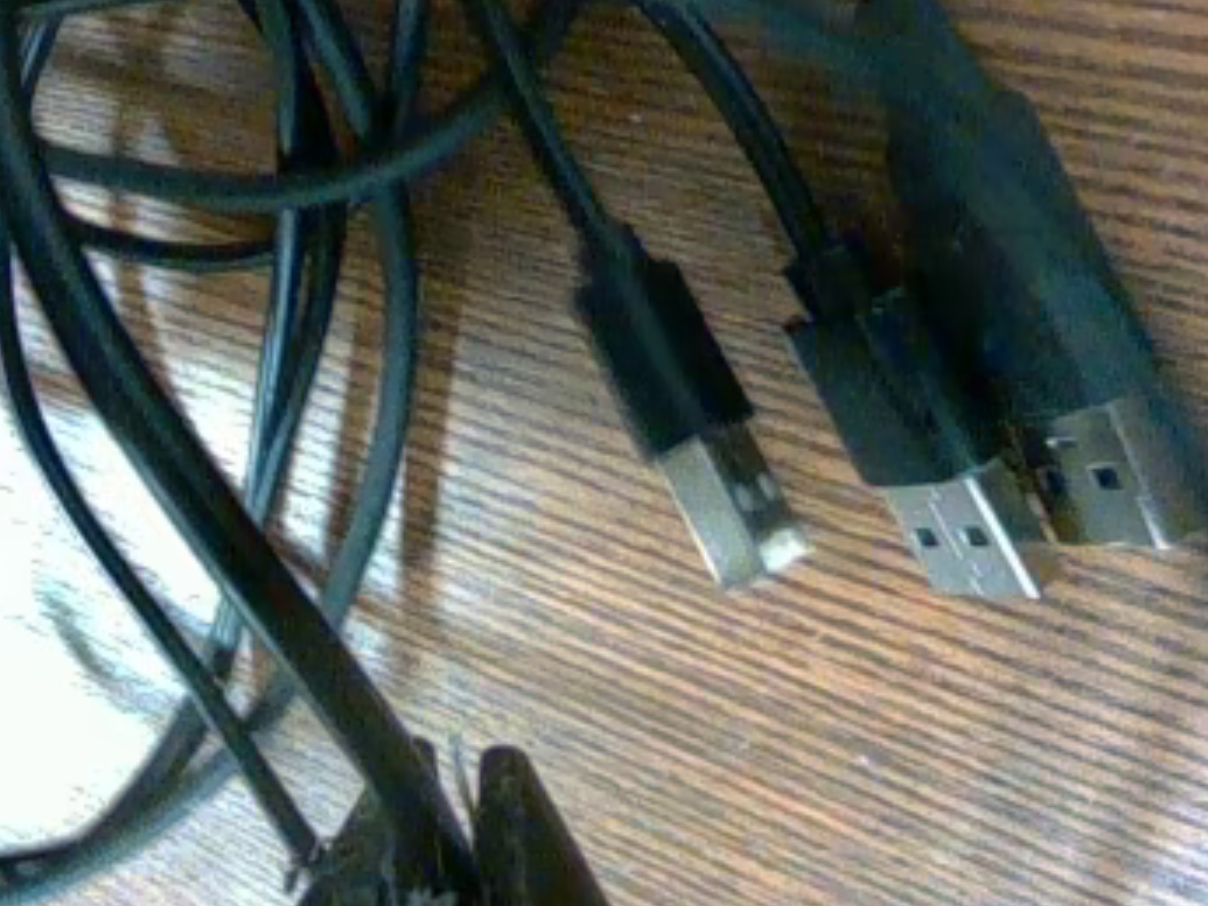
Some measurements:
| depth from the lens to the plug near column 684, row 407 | 10.4cm. |
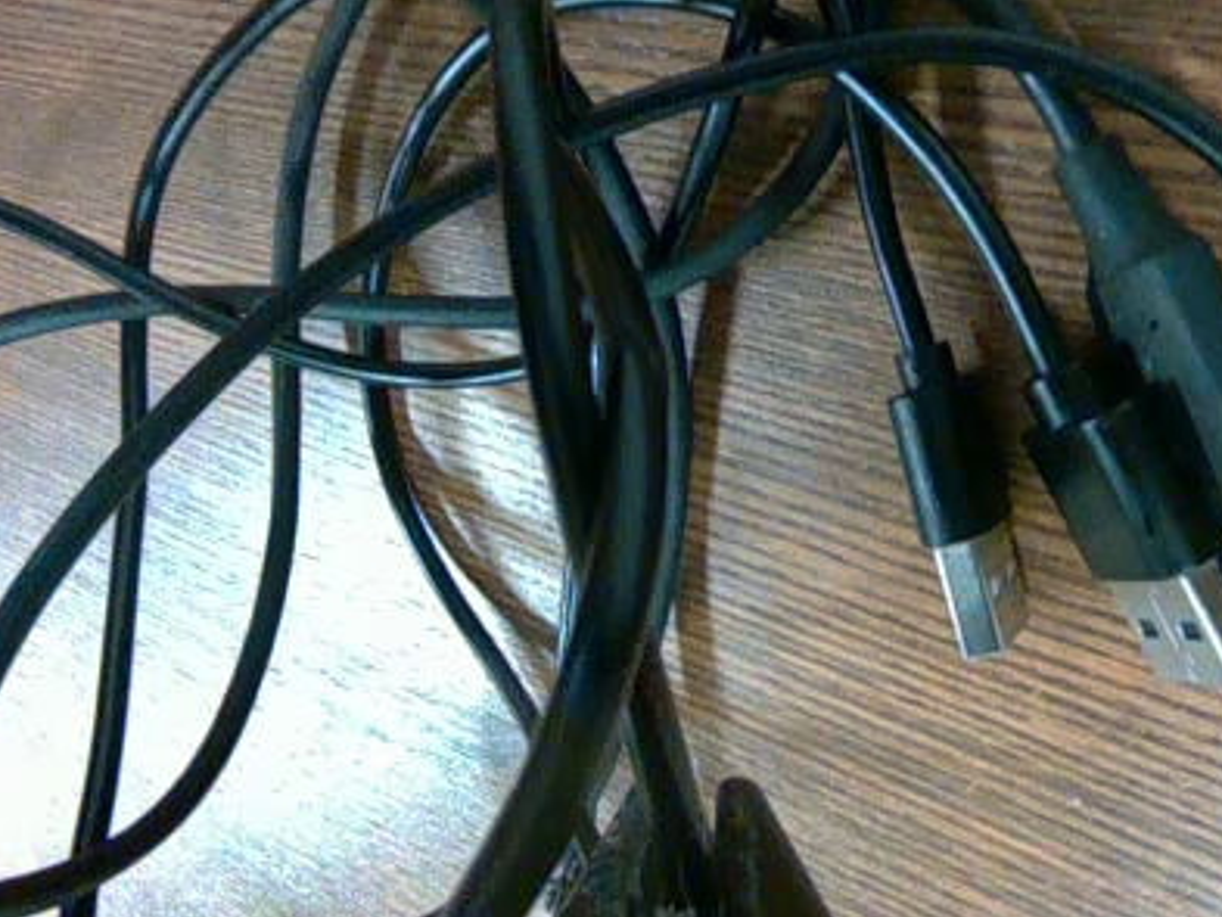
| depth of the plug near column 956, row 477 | 10.8cm. |
